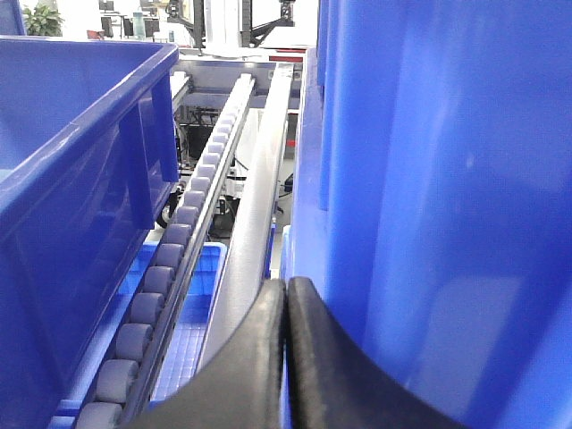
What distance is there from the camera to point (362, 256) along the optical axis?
12.4 centimetres

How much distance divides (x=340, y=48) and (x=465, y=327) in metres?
0.07

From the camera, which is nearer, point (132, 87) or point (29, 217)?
point (29, 217)

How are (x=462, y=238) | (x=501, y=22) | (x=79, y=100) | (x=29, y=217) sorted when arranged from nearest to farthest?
(x=501, y=22)
(x=462, y=238)
(x=29, y=217)
(x=79, y=100)

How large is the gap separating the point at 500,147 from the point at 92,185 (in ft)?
1.00

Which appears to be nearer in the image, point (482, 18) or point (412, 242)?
point (482, 18)

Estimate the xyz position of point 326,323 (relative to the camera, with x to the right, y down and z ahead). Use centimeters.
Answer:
(0.8, 2.5, 9.1)

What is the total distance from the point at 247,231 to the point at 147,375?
0.16 m

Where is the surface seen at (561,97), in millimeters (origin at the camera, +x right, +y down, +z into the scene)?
(49, -18, 79)

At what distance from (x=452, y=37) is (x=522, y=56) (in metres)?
0.01

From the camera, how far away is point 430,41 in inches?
3.50

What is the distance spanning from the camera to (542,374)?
102 millimetres

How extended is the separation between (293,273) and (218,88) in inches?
34.66

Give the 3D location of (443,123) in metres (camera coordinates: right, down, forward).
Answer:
(0.032, -0.015, 0.088)

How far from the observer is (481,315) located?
0.350 feet

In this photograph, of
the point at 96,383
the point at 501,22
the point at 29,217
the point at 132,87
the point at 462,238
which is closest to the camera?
the point at 501,22

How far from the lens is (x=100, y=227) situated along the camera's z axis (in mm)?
352

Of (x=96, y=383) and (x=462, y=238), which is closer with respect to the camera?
(x=462, y=238)

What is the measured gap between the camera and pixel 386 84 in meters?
0.10

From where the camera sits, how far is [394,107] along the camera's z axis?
0.354 feet

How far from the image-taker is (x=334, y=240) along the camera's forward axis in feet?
0.40

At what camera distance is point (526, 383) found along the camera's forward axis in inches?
4.27
